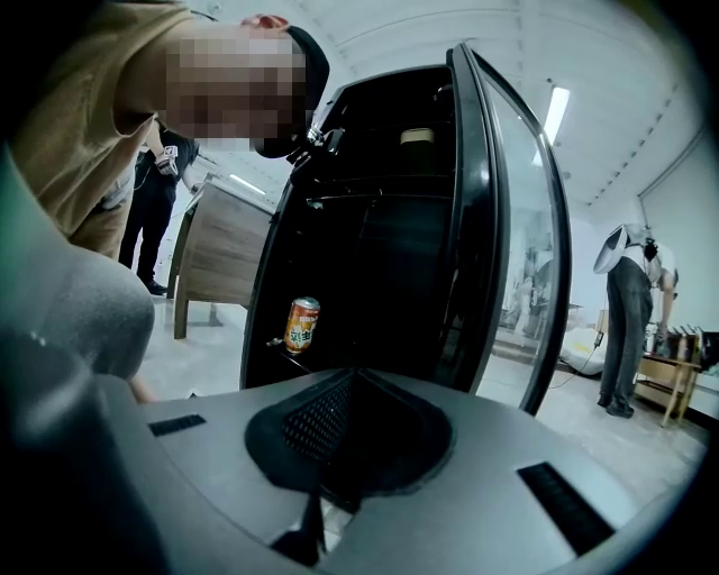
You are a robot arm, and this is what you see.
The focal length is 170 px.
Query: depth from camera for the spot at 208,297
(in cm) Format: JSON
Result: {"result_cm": 61.2}
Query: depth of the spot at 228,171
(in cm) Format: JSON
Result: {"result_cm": 315.5}
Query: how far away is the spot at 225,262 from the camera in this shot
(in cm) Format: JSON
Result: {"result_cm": 65.7}
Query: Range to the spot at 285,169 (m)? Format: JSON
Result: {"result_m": 3.442}
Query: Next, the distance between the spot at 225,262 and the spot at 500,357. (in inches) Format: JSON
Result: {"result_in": 117.0}
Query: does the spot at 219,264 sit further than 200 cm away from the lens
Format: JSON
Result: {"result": false}
